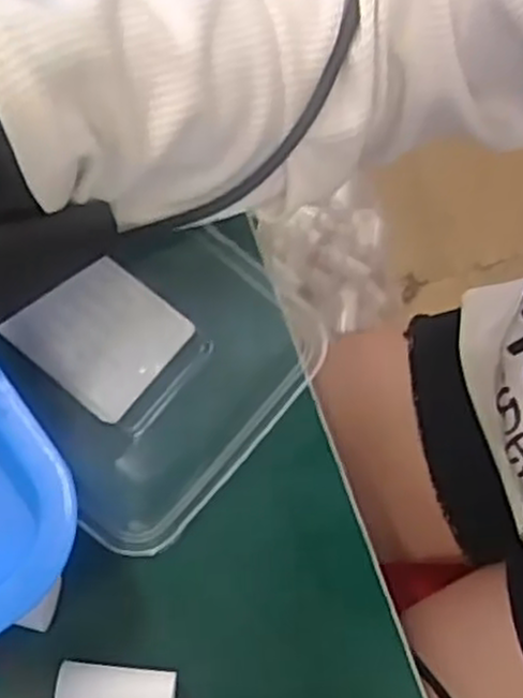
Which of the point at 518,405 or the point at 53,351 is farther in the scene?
the point at 518,405

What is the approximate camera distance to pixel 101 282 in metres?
0.321

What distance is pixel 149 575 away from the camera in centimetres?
29.1

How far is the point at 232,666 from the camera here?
0.284 m

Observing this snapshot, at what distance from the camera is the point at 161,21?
0.278m

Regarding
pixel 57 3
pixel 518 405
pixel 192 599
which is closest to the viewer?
pixel 57 3

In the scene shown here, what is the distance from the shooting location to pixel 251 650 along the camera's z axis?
0.942 ft

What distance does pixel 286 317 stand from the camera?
0.324m

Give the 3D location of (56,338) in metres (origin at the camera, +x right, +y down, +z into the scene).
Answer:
(-0.079, -0.004, 0.315)

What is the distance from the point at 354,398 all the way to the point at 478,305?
0.355 ft

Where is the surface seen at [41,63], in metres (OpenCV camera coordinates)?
(-0.062, -0.079, 0.241)

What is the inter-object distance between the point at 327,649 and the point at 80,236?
0.171 metres

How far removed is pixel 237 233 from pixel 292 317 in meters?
0.041

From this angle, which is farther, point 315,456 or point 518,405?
point 518,405

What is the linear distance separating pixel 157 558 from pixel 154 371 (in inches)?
2.78

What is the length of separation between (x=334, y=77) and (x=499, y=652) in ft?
1.144

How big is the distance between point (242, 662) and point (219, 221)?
0.552 ft

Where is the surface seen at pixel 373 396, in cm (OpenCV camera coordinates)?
(7.2, 3.3, 54.6)

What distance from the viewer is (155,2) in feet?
0.928

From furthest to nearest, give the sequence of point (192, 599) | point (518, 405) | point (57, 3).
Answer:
point (518, 405)
point (192, 599)
point (57, 3)

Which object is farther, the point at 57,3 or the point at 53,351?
the point at 53,351

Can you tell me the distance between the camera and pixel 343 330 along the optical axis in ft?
2.589

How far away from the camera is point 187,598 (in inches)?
11.43
